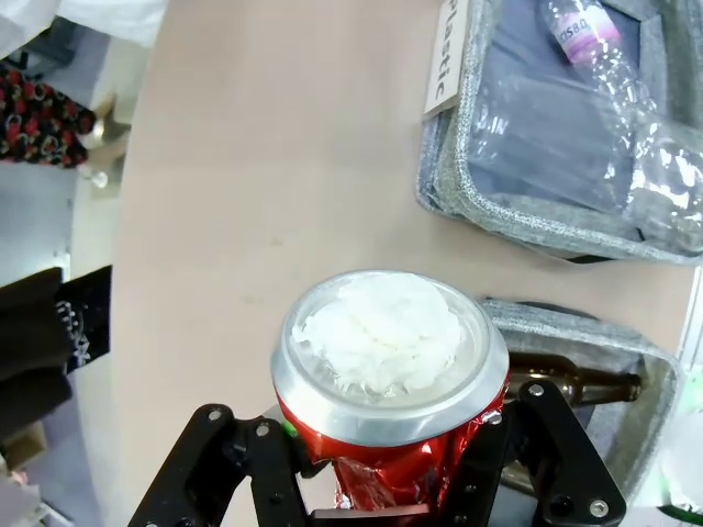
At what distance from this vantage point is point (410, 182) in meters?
0.33

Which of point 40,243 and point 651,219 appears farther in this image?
point 40,243

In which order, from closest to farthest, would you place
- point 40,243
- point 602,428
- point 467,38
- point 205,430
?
point 205,430 < point 467,38 < point 602,428 < point 40,243

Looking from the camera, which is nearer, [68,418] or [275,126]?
[275,126]

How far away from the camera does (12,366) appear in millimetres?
614

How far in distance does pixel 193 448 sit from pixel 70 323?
1.01 metres

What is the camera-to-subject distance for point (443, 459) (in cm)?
9.4

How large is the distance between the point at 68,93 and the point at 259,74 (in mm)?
1690

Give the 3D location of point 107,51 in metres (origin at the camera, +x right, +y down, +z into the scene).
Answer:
(-1.062, -0.949, 1.315)

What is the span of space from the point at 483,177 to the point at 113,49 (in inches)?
68.43

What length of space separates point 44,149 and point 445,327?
128.1 cm

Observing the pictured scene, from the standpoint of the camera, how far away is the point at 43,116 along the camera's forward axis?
0.85 metres

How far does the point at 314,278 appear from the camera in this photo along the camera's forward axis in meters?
0.35

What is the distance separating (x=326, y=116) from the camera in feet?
1.09

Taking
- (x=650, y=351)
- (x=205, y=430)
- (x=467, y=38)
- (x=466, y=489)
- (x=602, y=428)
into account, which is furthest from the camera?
(x=602, y=428)

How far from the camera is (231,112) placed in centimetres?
34.6

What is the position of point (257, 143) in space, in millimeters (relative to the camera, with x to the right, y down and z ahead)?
(-86, -115, 345)

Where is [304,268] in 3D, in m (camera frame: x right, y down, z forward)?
(-0.041, -0.001, 0.350)

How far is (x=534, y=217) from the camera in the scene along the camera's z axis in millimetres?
207

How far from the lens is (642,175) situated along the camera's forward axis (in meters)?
0.29

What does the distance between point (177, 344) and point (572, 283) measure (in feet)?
1.27

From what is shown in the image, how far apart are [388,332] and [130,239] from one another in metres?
0.37

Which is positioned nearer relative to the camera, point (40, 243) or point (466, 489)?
point (466, 489)
